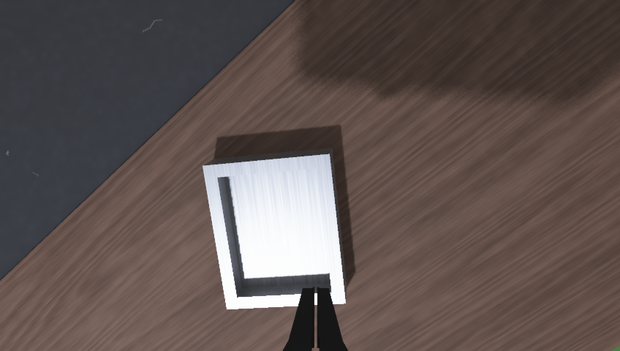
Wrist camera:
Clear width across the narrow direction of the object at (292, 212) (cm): 5.4
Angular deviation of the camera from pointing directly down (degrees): 15
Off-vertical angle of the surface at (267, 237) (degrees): 90
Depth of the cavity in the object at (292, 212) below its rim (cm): 1.2
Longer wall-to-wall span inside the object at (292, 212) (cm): 7.0
